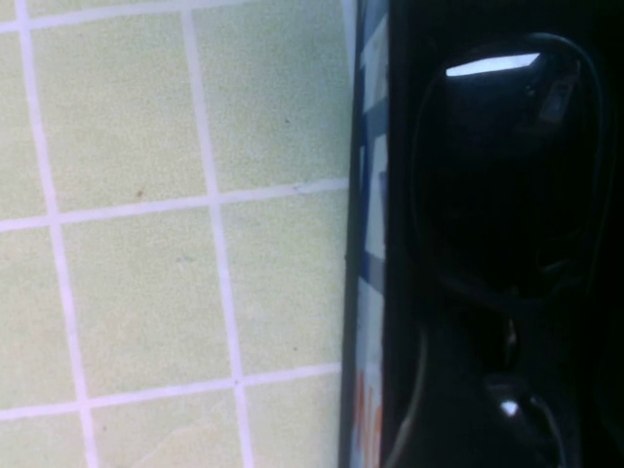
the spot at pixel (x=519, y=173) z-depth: 13.9 cm.
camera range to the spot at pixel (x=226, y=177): 14.9 cm.
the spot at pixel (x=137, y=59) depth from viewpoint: 14.6 cm.
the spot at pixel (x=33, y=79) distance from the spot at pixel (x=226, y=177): 5.2 cm.
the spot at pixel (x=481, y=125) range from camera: 13.8 cm.
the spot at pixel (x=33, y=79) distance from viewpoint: 14.6 cm.
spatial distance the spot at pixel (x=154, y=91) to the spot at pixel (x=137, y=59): 0.8 cm.
